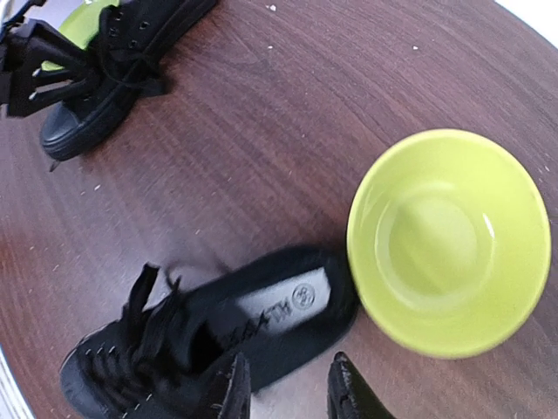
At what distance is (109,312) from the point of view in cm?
20.8

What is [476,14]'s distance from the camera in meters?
0.197

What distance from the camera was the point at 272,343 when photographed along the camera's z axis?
0.140 metres

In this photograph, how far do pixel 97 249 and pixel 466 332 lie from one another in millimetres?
280

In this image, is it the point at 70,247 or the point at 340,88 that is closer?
the point at 340,88

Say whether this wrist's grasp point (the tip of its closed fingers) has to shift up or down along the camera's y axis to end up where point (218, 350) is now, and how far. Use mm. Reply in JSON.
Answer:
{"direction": "down", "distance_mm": 21}

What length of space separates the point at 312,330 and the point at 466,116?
0.595 feet

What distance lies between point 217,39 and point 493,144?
0.242 meters

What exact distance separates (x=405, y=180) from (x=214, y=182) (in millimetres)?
131

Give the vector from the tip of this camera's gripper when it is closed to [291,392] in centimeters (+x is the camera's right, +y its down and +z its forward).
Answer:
(0.4, 6.7, 7.8)

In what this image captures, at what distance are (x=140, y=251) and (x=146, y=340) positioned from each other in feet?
0.287

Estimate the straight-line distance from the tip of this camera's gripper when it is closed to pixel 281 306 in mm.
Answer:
49

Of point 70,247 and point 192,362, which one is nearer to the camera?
point 192,362

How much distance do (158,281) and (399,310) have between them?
168 mm

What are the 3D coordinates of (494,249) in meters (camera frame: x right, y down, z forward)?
(0.125, 0.025, 0.143)

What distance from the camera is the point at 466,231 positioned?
0.156 m

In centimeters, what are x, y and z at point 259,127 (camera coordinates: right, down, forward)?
(-1.8, -5.9, 21.2)

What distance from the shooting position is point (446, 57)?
0.638 ft

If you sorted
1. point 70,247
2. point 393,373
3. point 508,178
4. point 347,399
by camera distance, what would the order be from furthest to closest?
point 70,247 → point 393,373 → point 508,178 → point 347,399

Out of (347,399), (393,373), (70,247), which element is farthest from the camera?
(70,247)

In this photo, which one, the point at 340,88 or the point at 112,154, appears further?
the point at 112,154

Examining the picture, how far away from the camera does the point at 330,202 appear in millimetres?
191

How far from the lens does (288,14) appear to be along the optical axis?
0.233 meters

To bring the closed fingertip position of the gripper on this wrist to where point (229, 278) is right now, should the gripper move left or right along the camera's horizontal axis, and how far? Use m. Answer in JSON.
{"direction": "left", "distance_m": 0.030}

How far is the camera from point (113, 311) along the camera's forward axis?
0.682ft

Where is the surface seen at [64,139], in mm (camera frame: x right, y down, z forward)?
(-204, -64, 219)

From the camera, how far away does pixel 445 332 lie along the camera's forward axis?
13.2cm
